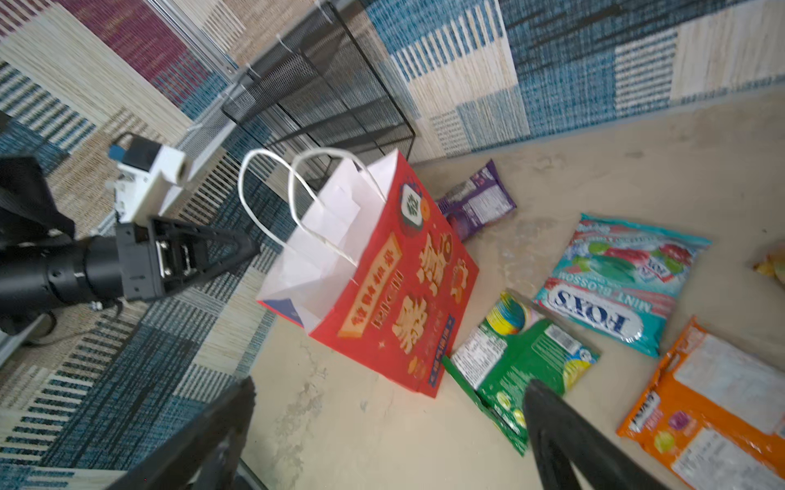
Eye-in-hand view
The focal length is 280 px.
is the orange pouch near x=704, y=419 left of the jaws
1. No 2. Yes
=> 1
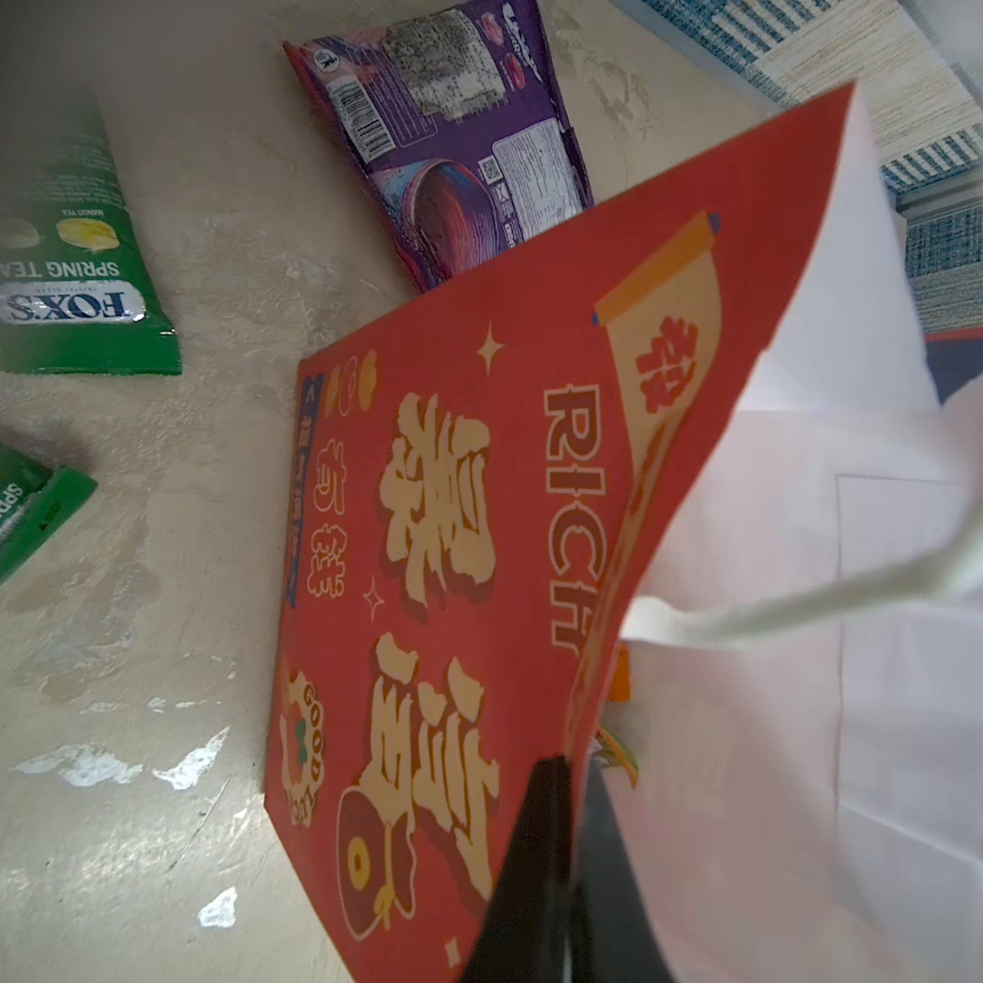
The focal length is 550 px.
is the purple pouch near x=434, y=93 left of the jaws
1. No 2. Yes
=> 2
